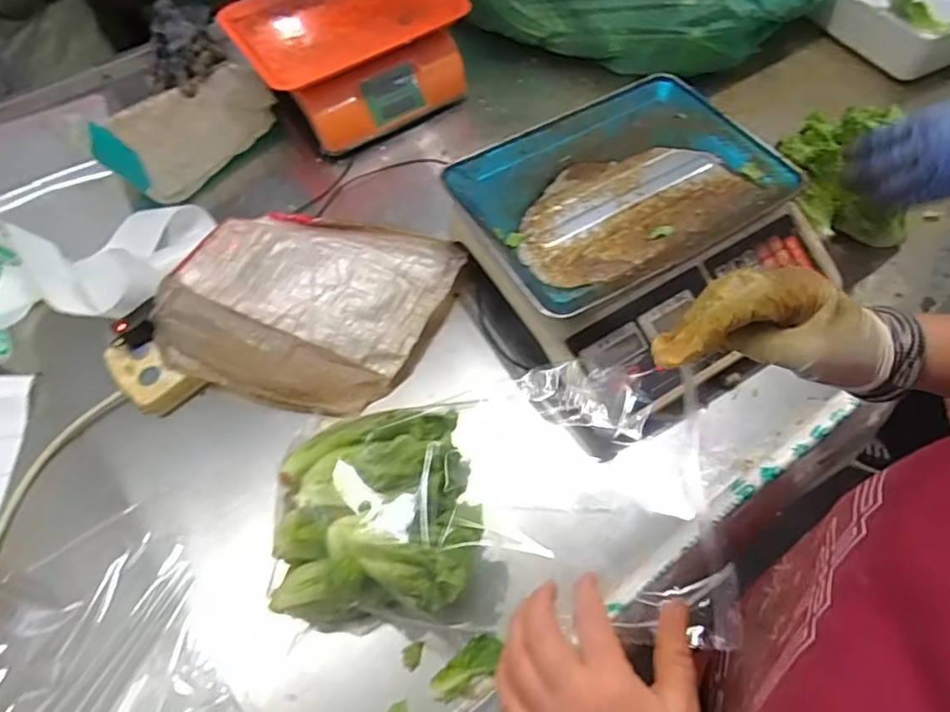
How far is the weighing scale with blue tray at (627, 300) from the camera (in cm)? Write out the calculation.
Edges: (482, 150), (673, 404)
Real size ≈ 35.9 cm
Size in pixels = √((673 − 482)² + (404 − 150)²) = 318 px
Focal length ≈ 570 px
Distance = focal length × real size ÷ size in pixels = 570 × 35.9 ÷ 318 = 64.3 cm
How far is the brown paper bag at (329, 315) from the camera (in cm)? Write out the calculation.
Edges: (157, 289), (438, 330)
Real size ≈ 32.0 cm
Size in pixels = √((438 − 157)² + (330 − 289)²) = 284 px
Distance = focal length × real size ÷ size in pixels = 570 × 32.0 ÷ 284 = 64.2 cm
